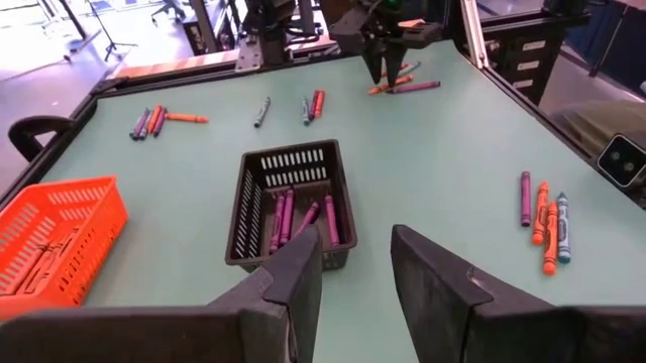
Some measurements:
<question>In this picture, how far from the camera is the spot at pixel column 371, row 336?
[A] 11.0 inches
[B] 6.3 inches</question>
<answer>A</answer>
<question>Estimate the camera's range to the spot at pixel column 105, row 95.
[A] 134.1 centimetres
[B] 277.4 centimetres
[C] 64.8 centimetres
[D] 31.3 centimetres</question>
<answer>C</answer>
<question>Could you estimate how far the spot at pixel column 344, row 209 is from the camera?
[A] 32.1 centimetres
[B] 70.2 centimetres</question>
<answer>A</answer>
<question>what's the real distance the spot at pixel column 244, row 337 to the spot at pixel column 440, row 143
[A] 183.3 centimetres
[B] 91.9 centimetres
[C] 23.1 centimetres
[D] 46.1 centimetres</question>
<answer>D</answer>
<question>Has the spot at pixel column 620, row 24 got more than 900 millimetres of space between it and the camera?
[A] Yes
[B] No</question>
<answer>A</answer>
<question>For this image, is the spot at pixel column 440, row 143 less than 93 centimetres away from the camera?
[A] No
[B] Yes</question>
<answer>B</answer>
